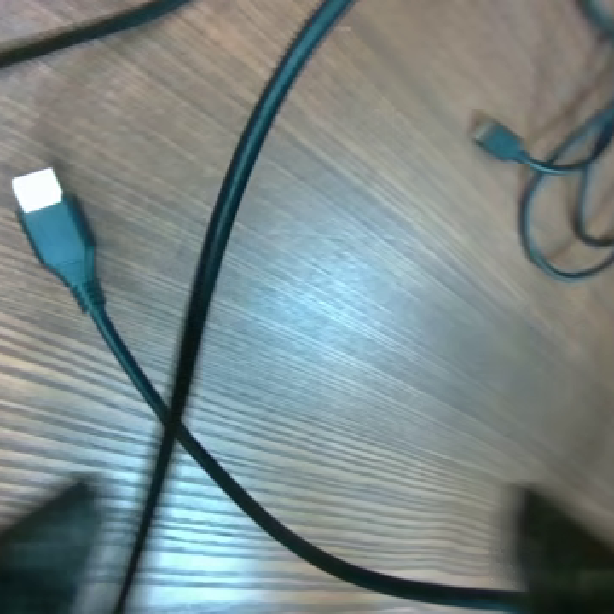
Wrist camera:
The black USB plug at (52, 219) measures 2.1cm across.
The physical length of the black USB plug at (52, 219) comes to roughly 5.6cm.
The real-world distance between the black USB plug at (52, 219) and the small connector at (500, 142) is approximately 23.9cm.
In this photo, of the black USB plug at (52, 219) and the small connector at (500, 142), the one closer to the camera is the black USB plug.
